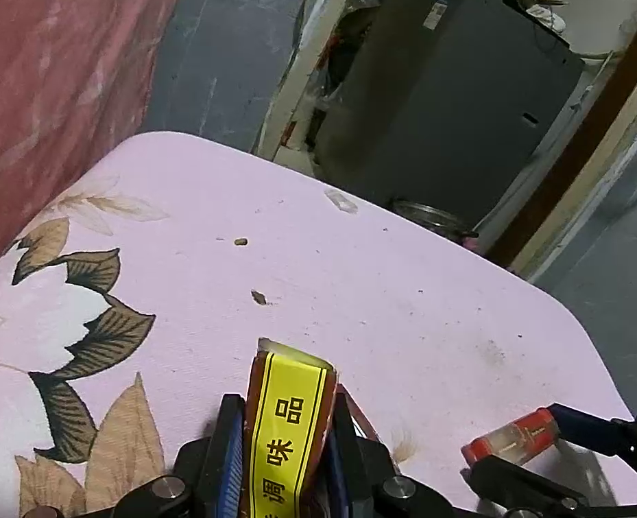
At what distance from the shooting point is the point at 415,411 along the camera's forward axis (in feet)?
0.577

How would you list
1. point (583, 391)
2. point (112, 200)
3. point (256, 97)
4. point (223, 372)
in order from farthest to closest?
point (256, 97) > point (583, 391) > point (112, 200) > point (223, 372)

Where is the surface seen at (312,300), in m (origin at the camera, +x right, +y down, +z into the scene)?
(-0.003, 0.020, 0.203)

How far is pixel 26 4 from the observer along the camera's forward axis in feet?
0.406

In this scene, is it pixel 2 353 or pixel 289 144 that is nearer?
pixel 2 353

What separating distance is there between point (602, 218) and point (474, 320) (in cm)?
88.4

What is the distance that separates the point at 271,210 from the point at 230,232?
4.2 cm

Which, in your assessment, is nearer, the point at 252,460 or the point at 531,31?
the point at 252,460

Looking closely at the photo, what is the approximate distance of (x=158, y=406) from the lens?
0.121m

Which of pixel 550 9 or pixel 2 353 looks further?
pixel 550 9

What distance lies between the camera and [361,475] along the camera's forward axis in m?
0.079

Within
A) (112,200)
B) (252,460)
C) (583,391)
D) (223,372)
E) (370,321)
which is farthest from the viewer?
(583,391)

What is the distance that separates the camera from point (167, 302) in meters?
0.157

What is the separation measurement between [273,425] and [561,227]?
103.6 centimetres

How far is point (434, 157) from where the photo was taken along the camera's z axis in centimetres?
118.1

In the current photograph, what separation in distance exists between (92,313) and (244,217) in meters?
0.113

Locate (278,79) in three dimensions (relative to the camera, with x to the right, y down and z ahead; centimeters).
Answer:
(-5.9, -29.5, 64.4)

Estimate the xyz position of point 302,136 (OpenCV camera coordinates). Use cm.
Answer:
(-5.7, -49.2, 164.6)

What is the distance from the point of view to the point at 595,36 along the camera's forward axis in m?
1.035

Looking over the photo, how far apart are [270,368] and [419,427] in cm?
10.4

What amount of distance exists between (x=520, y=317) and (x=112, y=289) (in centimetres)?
29.0

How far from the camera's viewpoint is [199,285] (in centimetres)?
17.3

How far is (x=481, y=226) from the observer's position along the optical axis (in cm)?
130.2
